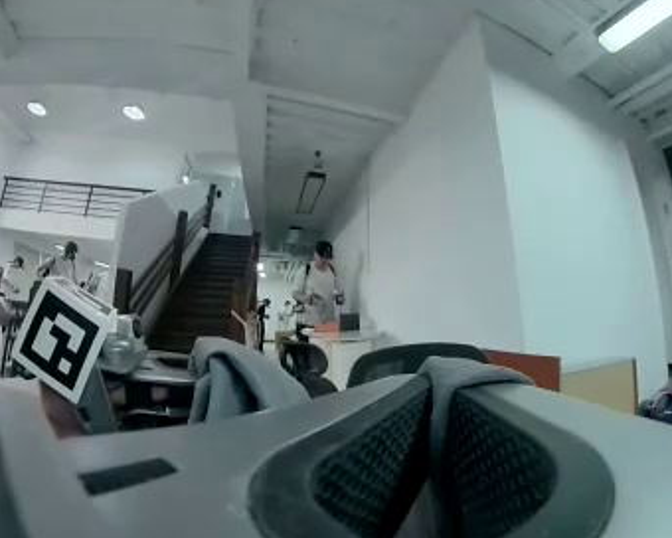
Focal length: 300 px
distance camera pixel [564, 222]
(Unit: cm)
About 113.9 cm.
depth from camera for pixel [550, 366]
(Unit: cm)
84.0 cm from the camera.
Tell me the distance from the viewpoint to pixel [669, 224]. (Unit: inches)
It's roughly 64.0 in from the lens.
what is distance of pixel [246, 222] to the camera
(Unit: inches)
Estimated at 338.6 in.
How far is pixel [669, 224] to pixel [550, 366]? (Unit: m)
I get 2.554 m.
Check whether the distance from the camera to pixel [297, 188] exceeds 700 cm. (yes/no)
No.
